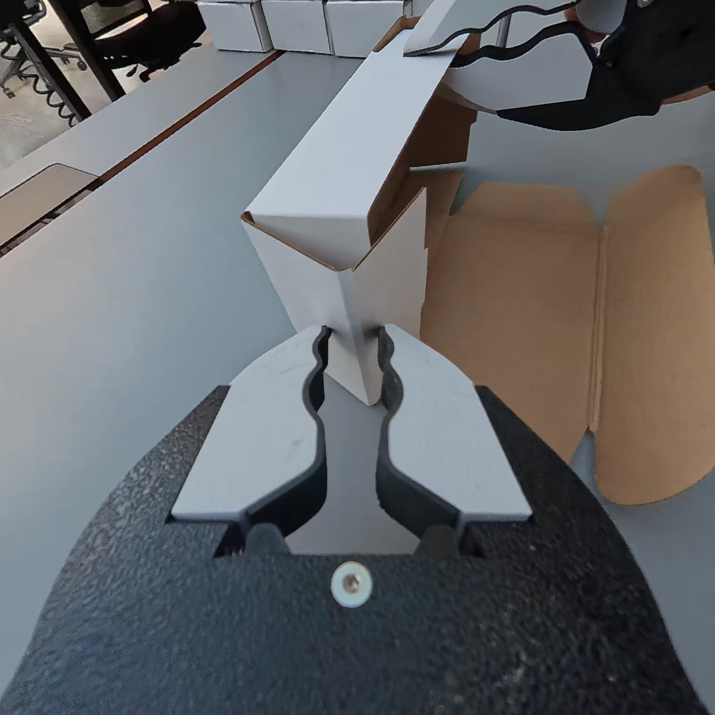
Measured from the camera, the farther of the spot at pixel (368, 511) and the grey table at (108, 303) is the grey table at (108, 303).
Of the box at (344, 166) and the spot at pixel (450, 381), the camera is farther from the box at (344, 166).
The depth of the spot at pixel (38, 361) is 0.241 m.
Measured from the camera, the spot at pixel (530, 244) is 0.237 m away.
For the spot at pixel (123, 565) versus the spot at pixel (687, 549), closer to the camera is the spot at pixel (123, 565).
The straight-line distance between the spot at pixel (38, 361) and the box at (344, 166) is 0.268 m.
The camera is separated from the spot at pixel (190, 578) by 0.050 m.
